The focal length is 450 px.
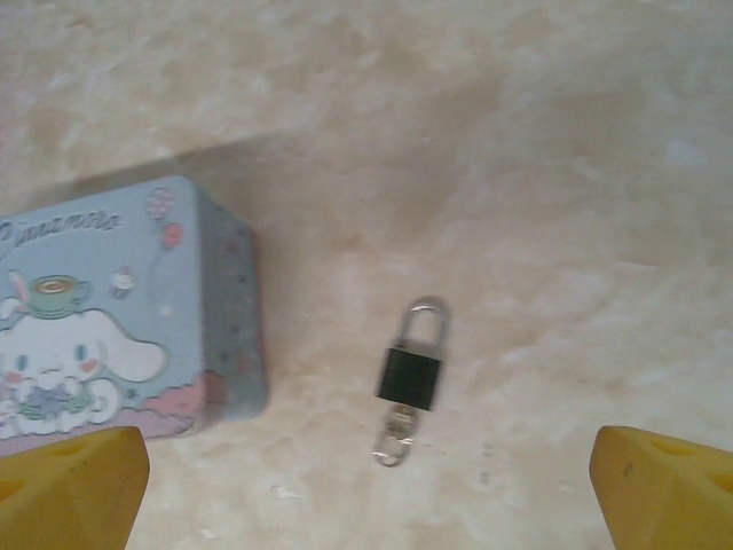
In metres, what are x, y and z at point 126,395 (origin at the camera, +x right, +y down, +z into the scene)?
(-0.112, 0.054, 0.209)

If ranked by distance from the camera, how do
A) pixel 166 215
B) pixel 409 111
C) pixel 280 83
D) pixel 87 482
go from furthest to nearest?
pixel 280 83, pixel 409 111, pixel 166 215, pixel 87 482

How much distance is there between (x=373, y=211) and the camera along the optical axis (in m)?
0.284

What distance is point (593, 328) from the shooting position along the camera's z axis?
0.799 feet

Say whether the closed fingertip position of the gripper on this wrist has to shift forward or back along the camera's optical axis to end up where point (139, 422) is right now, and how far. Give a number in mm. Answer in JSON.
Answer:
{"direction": "forward", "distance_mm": 111}

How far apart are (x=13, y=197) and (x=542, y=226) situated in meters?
0.388

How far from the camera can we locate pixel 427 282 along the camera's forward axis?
26.7cm

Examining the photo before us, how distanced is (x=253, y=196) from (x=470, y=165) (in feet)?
0.469

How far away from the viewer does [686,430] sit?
22.5cm

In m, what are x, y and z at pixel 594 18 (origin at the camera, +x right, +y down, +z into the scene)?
(0.144, -0.165, 0.281)

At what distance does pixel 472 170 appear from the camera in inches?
10.89

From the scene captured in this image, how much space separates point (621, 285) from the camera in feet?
0.805

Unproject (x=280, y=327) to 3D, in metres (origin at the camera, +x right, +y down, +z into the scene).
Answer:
(-0.054, 0.029, 0.280)

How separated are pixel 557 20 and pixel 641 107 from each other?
8.0 cm

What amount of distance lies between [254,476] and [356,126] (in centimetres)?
22.8

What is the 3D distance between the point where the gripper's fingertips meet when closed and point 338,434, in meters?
0.175

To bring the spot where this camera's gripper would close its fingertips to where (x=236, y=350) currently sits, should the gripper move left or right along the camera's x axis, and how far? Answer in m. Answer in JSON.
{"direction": "left", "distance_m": 0.070}

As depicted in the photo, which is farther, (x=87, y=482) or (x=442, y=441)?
(x=442, y=441)

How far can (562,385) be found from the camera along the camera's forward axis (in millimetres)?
240

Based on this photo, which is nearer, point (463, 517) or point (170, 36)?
point (463, 517)

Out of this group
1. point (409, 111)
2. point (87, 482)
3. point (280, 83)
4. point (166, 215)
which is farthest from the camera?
point (280, 83)

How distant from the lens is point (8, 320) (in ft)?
0.761

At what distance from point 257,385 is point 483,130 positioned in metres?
0.207

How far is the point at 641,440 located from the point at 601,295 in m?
0.184

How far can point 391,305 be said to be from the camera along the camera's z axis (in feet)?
0.882

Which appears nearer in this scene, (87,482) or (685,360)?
(87,482)

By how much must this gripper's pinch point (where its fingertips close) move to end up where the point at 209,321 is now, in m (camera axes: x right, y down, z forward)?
(-0.076, -0.015, 0.123)
